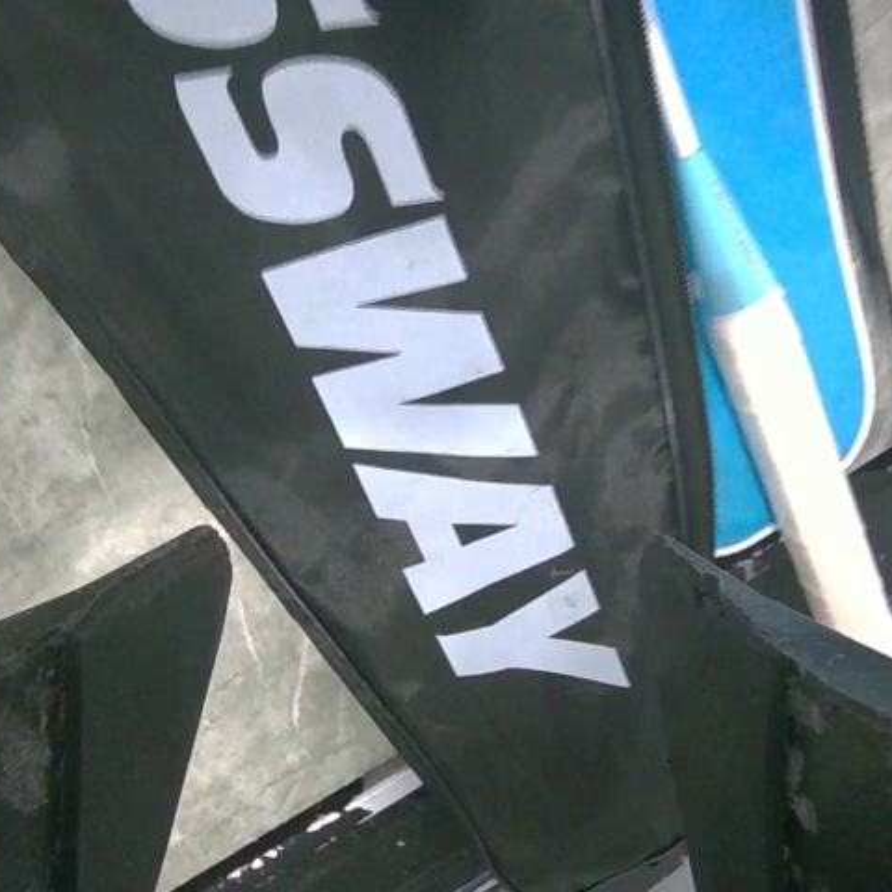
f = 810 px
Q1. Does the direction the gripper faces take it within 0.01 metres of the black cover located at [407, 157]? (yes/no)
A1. No.

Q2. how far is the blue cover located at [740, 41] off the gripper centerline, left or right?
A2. 8.8 centimetres right.

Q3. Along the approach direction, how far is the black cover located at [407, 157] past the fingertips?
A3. 9.8 centimetres.

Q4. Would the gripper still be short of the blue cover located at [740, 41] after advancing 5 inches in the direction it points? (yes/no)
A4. Yes.

